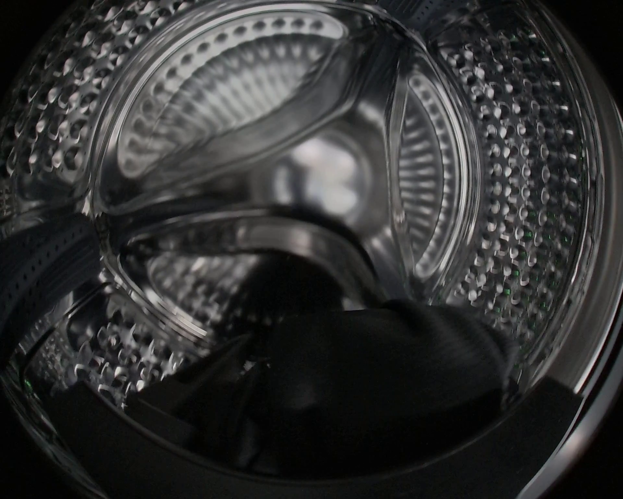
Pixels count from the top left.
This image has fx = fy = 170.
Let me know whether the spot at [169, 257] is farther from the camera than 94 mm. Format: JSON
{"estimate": true}
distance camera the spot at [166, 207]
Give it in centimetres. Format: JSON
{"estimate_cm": 11.5}
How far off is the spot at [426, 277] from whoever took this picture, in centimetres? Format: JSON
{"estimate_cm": 21.9}
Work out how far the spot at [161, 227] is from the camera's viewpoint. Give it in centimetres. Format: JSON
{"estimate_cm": 12.0}
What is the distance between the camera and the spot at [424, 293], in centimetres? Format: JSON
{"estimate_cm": 22.2}
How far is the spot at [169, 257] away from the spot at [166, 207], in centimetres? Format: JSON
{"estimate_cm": 4.8}
